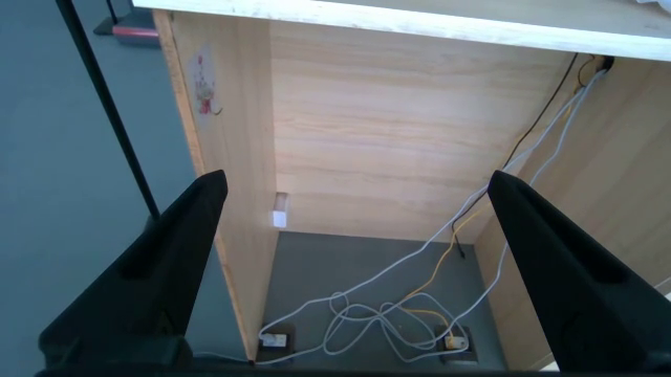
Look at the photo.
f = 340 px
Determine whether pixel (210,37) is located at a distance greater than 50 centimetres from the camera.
no
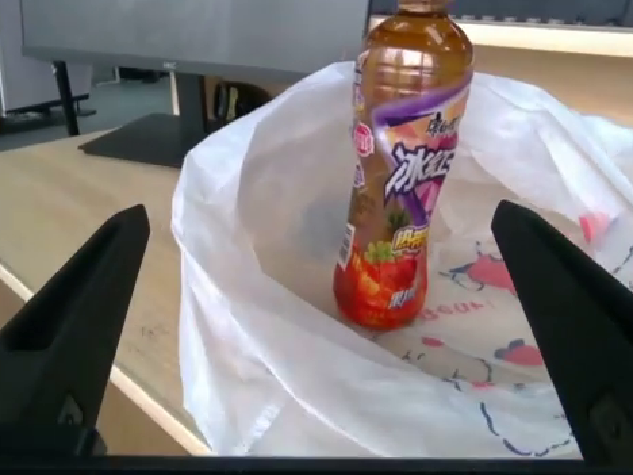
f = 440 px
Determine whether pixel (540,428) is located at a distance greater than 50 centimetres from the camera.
no
